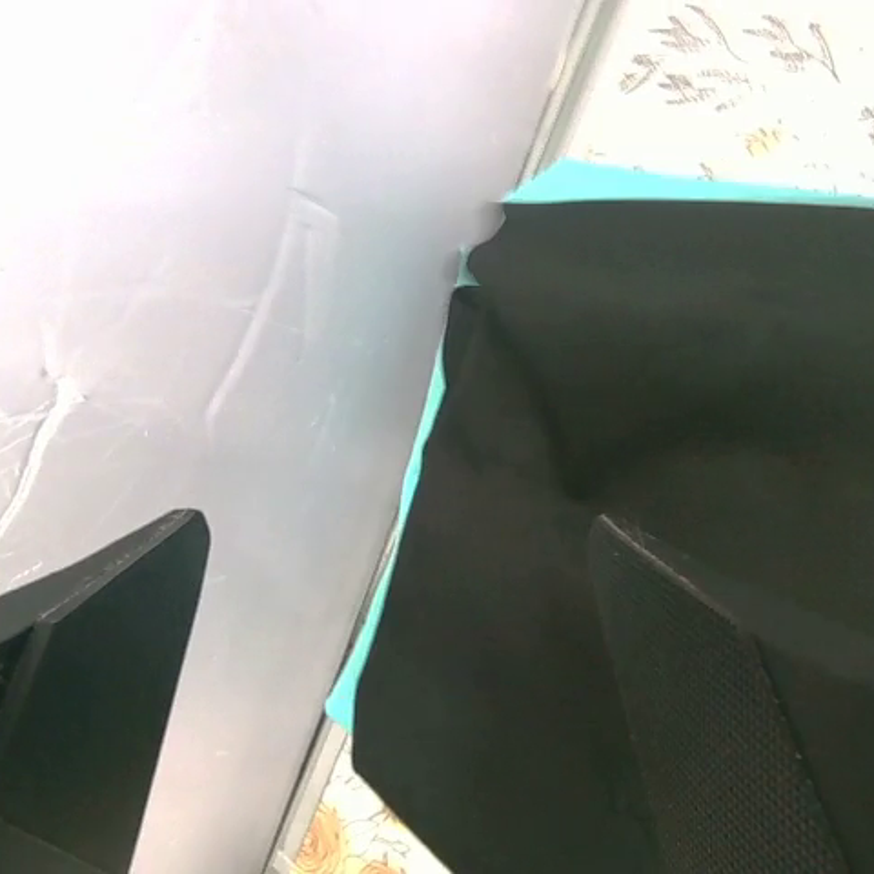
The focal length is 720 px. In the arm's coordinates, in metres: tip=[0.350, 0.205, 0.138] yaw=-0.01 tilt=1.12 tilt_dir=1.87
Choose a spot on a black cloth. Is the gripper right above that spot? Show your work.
Black cloth: at (751, 383)
Where the gripper would land: (559, 538)
Error right in the picture ≈ 0.061 m
Error up in the picture ≈ 0.043 m
Picture right, in the arm's axes = (cos(yaw), sin(yaw)) = (cos(-0.01), sin(-0.01)) = (1.000, -0.010)
Picture up, in the arm's axes = (-sin(yaw), cos(yaw)) = (0.010, 1.000)
Move = error right · picture right + error up · picture up = 0.061 · (1.000, -0.010) + 0.043 · (0.010, 1.000) = (0.061, 0.042) m
Target = tip + move = (0.350, 0.205) + (0.061, 0.042) = (0.411, 0.247) m
Distance to move = √(0.061² + 0.042²) = 0.074 m
Lined up (within 0.02 m)? 0.074 ≥ 0.02, so no
